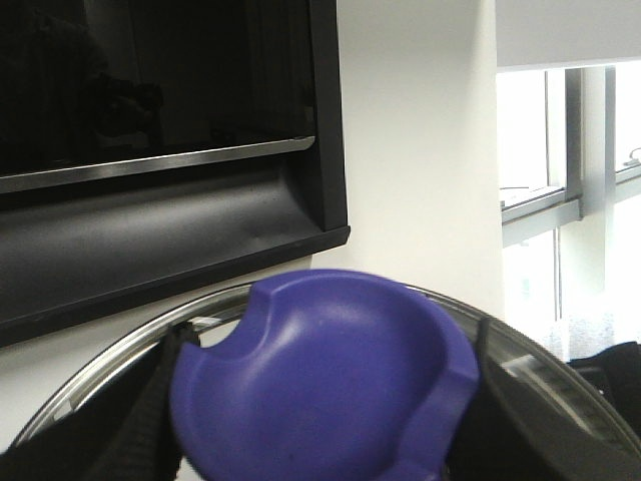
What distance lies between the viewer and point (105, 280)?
44.4 cm

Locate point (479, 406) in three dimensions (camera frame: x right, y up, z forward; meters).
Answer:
(0.027, -0.032, 0.085)

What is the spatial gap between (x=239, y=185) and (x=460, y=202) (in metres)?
0.39

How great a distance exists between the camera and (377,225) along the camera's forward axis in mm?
691

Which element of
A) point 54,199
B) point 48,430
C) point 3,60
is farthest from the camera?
point 54,199

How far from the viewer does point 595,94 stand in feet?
4.92

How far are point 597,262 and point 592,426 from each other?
5.452ft

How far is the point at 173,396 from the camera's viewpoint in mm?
86

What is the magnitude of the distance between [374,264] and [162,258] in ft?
1.05

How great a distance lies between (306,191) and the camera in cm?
56.2

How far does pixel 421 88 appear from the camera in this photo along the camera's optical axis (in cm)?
69.0

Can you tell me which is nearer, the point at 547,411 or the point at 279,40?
the point at 547,411

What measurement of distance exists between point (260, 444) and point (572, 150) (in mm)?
1719

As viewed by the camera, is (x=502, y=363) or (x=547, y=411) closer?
(x=547, y=411)

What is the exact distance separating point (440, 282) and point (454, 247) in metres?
0.06

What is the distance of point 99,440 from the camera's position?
0.224ft

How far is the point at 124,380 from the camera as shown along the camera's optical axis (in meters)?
0.08

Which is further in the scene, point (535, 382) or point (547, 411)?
point (535, 382)

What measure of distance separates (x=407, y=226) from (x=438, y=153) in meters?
0.12

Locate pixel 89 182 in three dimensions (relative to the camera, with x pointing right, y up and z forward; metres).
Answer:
(-0.210, 0.034, 0.451)

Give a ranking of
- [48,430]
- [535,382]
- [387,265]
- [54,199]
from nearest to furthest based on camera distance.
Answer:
[48,430] < [535,382] < [54,199] < [387,265]

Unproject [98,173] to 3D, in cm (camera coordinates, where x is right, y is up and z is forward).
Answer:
(-18.6, 3.9, 41.5)

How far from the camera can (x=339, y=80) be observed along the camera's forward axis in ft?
1.73
